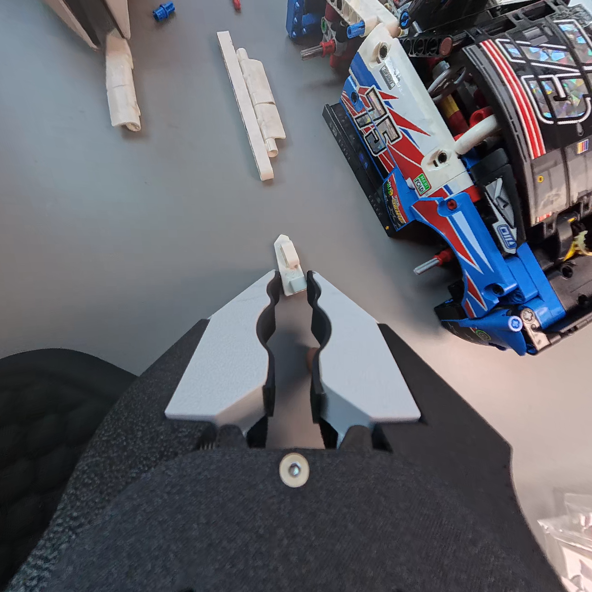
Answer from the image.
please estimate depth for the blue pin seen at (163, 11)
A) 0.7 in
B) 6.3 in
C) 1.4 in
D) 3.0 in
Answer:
B) 6.3 in
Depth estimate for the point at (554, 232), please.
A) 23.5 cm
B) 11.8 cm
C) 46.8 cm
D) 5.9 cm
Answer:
B) 11.8 cm
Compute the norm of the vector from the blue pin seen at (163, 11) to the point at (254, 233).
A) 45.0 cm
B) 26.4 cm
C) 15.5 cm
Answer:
C) 15.5 cm
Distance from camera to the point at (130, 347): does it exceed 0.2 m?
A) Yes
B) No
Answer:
B) No
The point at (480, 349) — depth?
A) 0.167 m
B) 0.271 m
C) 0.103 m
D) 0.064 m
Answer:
A) 0.167 m
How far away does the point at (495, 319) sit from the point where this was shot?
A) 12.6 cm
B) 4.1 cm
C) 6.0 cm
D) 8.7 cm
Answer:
A) 12.6 cm
